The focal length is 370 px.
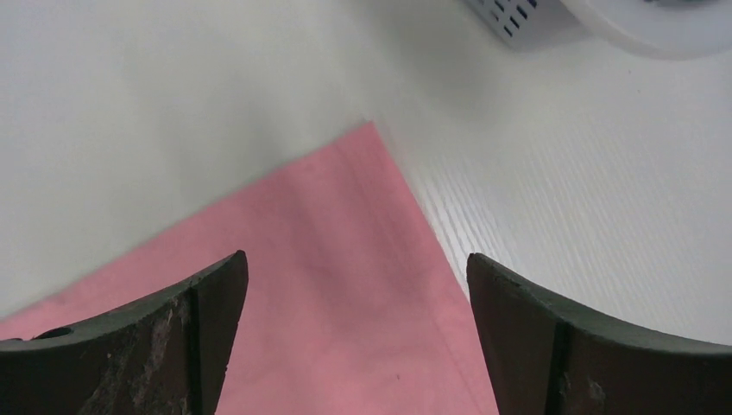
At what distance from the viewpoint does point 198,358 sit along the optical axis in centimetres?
10.3

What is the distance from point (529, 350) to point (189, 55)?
0.699 ft

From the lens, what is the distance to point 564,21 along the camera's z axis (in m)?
0.155

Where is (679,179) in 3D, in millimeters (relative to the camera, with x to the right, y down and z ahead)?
(176, -17, 207)

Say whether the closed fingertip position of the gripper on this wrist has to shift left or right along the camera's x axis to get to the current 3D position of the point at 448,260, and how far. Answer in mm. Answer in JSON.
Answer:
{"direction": "right", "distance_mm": 49}

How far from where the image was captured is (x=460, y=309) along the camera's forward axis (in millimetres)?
206

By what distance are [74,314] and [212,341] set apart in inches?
5.73

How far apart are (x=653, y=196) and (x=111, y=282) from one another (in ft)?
1.001

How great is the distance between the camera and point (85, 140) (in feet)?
0.663

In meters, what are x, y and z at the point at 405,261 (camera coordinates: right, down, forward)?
(0.021, 0.028, 0.205)

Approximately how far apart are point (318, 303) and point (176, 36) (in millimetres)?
165

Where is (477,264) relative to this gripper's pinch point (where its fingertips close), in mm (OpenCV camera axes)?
(44, -1, -14)

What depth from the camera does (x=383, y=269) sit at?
0.673 ft

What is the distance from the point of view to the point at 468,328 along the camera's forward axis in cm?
20.6

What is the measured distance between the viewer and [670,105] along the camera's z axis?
207 millimetres

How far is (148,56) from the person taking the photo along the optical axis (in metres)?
0.202

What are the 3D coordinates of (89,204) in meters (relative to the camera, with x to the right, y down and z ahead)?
(-0.152, -0.003, 0.202)

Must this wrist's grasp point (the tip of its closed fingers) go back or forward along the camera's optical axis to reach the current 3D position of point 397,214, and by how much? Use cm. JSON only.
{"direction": "forward", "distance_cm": 5.6}

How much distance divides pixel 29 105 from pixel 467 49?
0.242 m

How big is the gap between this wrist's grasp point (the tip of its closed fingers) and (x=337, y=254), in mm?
57

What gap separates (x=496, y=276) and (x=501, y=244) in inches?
3.72

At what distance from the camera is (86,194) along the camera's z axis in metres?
0.202
